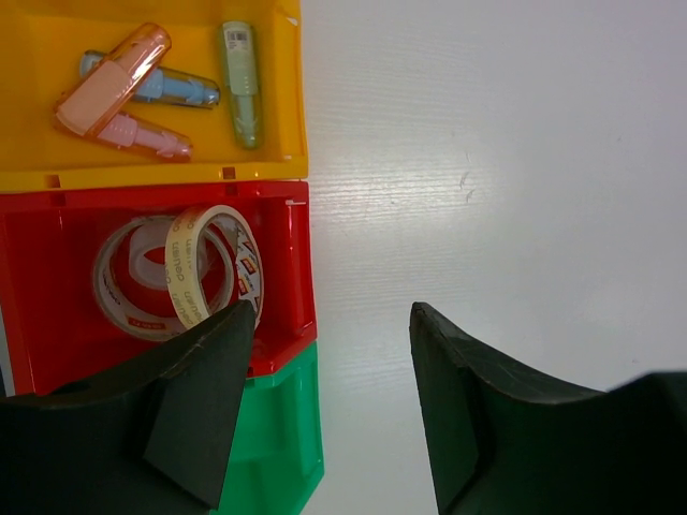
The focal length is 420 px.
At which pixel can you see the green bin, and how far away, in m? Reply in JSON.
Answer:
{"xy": [281, 451], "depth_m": 0.356}

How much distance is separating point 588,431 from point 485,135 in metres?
0.36

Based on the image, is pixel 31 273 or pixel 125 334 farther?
pixel 125 334

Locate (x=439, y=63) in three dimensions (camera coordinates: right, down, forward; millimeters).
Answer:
(76, -163, 340)

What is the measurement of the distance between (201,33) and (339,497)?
40.3cm

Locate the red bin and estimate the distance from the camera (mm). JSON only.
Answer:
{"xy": [292, 290], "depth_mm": 298}

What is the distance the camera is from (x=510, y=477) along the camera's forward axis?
64 millimetres

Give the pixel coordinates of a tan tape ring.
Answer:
[193,274]

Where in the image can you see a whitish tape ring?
(113,290)

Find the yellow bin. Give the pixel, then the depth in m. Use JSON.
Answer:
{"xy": [32, 161], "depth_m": 0.259}

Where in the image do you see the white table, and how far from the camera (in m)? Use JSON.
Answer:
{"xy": [515, 161], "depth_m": 0.378}

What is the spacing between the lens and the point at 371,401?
38.1 cm

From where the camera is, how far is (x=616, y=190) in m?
0.42

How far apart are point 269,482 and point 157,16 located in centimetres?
34.2

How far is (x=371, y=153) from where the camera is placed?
0.34m

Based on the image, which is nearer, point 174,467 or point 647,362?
point 174,467

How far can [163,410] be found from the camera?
7.8 cm

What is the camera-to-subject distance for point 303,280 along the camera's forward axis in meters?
0.30

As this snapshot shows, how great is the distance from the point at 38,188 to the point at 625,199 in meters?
0.49

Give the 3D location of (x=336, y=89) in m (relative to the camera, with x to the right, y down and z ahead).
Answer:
(-0.008, -0.133, 0.321)

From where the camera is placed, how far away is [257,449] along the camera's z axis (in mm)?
352

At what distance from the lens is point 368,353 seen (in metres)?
0.37
